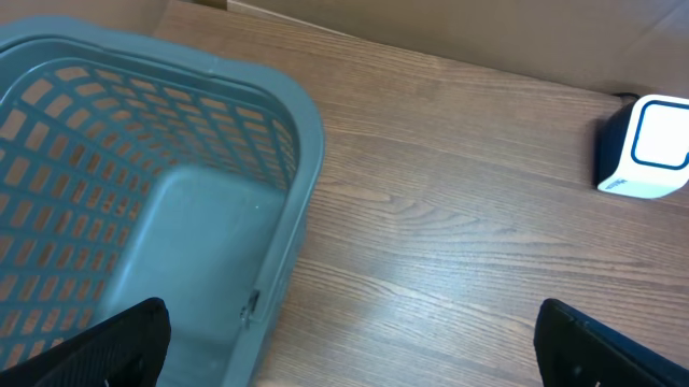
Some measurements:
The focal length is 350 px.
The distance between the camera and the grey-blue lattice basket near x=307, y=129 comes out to 24.7 centimetres.
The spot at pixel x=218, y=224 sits 50.5 centimetres from the camera.
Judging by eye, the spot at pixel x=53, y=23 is 28.0 centimetres from the camera.
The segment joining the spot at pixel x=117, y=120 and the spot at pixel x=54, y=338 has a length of 26.5 centimetres.
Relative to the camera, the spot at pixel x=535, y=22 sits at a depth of 48.3 centimetres.
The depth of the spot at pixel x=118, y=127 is 39.3 centimetres.
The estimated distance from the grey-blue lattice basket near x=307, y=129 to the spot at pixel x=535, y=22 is 42.2 centimetres.
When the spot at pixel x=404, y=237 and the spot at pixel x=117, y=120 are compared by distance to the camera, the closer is the spot at pixel x=117, y=120.
